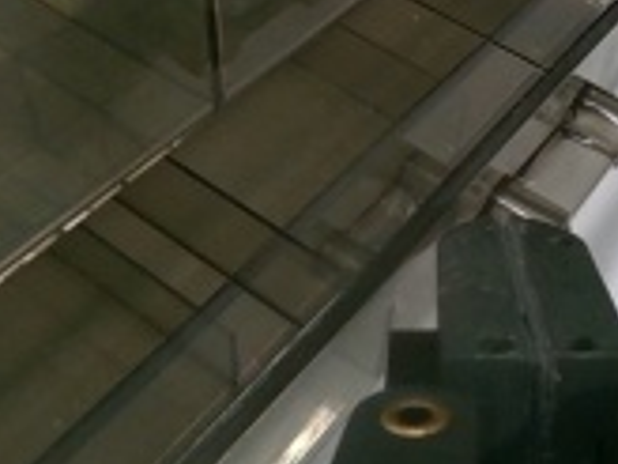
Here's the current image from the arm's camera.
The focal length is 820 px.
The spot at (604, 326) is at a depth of 7.9 centimetres.
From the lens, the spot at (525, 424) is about 7.4 centimetres away.
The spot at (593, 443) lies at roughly 7.4 centimetres from the camera.
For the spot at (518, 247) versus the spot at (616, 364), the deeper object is the spot at (518, 247).
